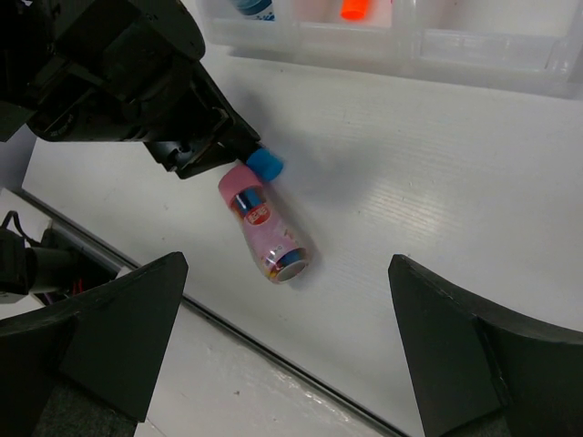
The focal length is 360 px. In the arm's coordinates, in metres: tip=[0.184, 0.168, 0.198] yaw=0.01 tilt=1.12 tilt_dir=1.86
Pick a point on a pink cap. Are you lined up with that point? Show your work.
Pink cap: pixel (241, 177)
Where the gripper would land if lowered vertically: (401, 270)
Gap right in the image ≈ -0.143 m
Gap up in the image ≈ 0.092 m
Image right, in the arm's axes = (cos(yaw), sin(yaw)) = (cos(0.01), sin(0.01)) = (1.000, 0.010)
Image up, in the arm's axes = (-sin(yaw), cos(yaw)) = (-0.010, 1.000)
Move = gap right × image right + gap up × image up = -0.143 × (1.000, 0.010) + 0.092 × (-0.010, 1.000) = (-0.144, 0.091) m
Target = tip + move = (0.184, 0.168) + (-0.144, 0.091) = (0.040, 0.259) m
Length of the move = √((-0.144)² + 0.091²) = 0.170 m
Lined up (within 0.02 m)? 0.170 ≥ 0.02, so no
